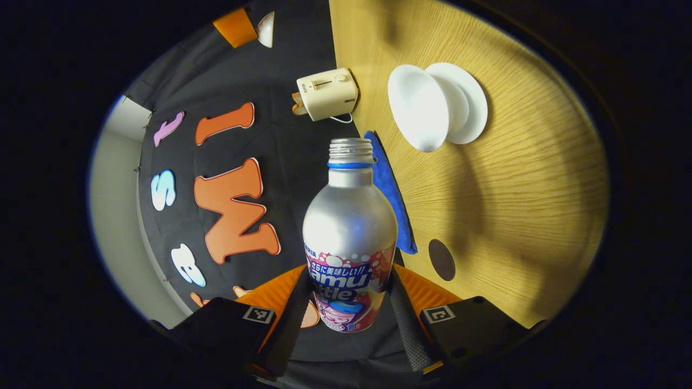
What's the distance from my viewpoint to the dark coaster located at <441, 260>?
Its depth is about 25.8 cm.
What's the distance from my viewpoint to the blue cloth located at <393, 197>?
Its depth is about 39.4 cm.
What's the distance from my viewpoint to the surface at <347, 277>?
Its depth is about 9.0 cm.
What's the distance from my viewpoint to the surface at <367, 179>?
Its depth is about 9.6 cm.
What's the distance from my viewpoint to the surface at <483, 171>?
Its depth is about 12.8 cm.
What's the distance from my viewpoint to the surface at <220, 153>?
Its depth is about 55.0 cm.
